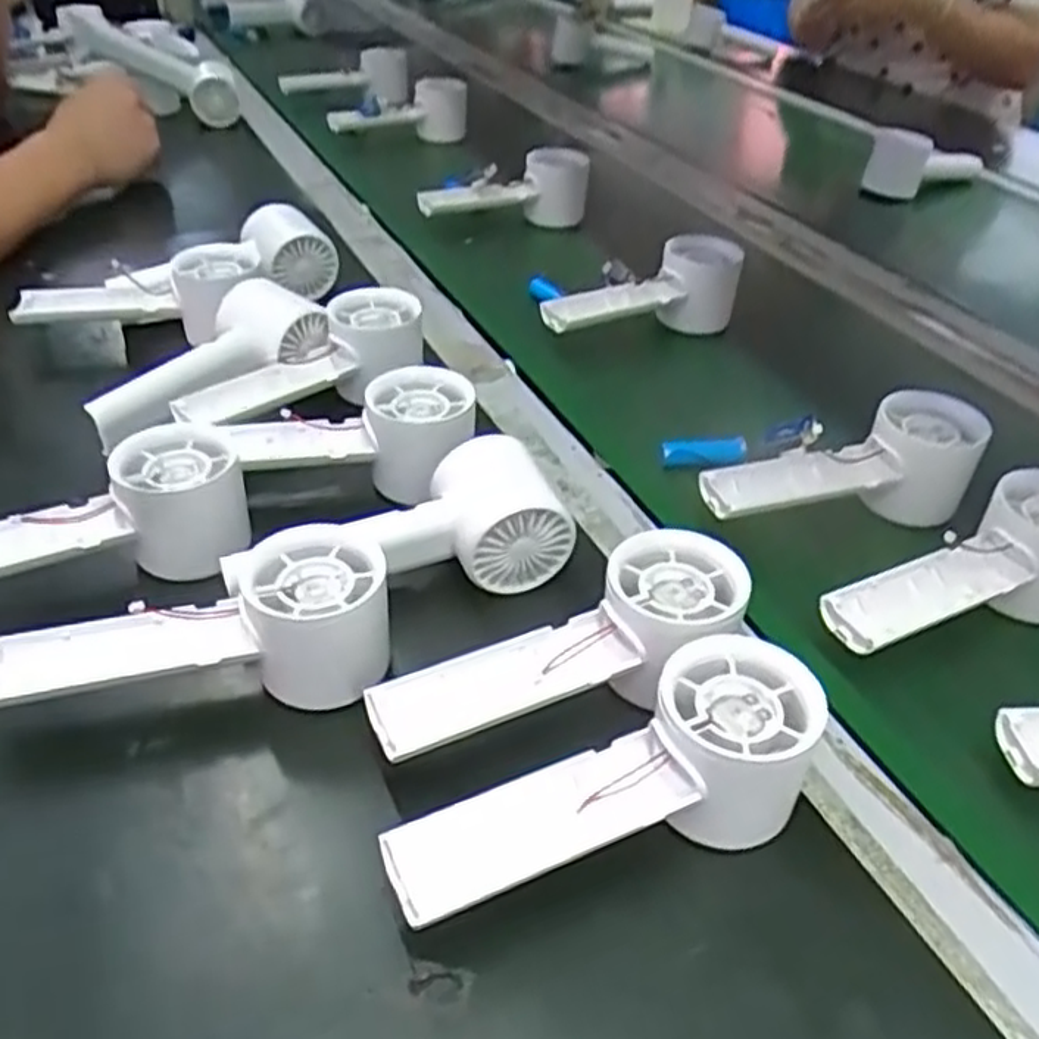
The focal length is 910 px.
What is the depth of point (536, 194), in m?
0.78
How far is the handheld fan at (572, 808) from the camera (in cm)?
32.0
